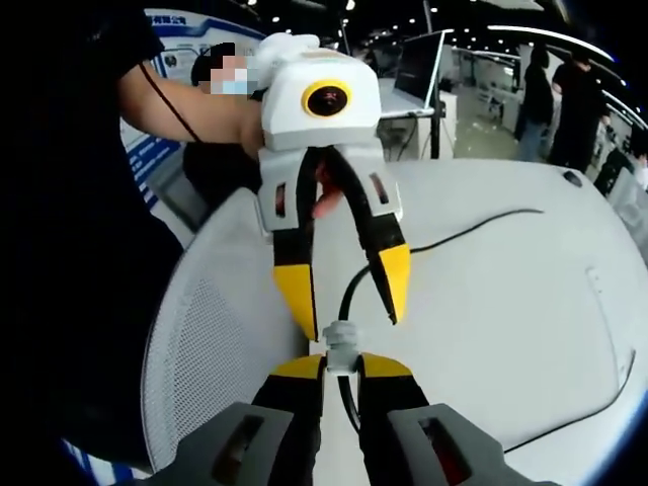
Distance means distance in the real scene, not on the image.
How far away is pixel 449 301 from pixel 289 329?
0.768 ft

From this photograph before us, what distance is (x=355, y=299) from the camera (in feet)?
0.995

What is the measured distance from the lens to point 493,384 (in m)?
0.173

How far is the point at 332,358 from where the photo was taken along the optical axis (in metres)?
0.106

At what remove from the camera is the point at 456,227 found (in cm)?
35.2

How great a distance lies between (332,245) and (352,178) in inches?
9.61

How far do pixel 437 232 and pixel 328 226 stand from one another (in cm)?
20.8

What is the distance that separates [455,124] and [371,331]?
2.015 meters

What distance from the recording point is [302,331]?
29.8 centimetres

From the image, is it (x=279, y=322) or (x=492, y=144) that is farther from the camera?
(x=492, y=144)

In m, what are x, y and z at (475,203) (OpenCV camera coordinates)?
(0.311, -0.106, 0.384)

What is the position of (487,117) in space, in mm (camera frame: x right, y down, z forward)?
(2900, -2508, 2628)

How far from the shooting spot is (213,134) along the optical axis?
209mm

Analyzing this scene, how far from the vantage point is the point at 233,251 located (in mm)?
273

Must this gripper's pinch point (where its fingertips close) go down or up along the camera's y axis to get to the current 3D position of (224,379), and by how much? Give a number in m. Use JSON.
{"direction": "down", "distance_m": 0.084}

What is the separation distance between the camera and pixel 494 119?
254.9 centimetres

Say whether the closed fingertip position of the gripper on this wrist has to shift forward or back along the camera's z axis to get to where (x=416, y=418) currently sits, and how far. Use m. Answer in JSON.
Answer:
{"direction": "back", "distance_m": 0.078}

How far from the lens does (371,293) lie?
30.4cm

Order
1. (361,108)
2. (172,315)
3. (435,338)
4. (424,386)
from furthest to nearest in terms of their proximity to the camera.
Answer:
1. (435,338)
2. (424,386)
3. (172,315)
4. (361,108)

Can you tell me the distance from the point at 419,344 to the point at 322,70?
29.0 centimetres

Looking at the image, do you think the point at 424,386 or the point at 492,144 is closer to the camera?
the point at 424,386

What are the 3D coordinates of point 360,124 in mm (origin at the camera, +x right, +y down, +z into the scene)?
(18, -81, 118)

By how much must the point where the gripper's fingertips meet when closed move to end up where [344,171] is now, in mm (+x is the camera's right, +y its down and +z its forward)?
(5, -118, 18)

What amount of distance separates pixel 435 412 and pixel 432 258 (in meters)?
0.303

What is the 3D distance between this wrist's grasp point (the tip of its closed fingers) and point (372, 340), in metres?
0.150

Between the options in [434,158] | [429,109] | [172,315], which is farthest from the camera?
[434,158]
